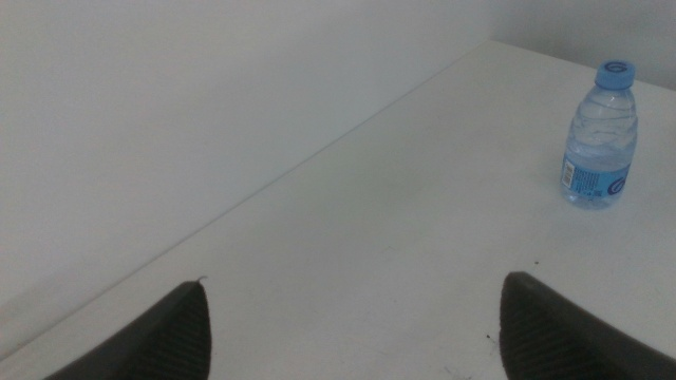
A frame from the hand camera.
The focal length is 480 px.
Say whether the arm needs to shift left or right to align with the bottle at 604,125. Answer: That's right.
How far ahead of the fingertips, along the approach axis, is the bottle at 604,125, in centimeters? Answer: About 35.6 centimeters.
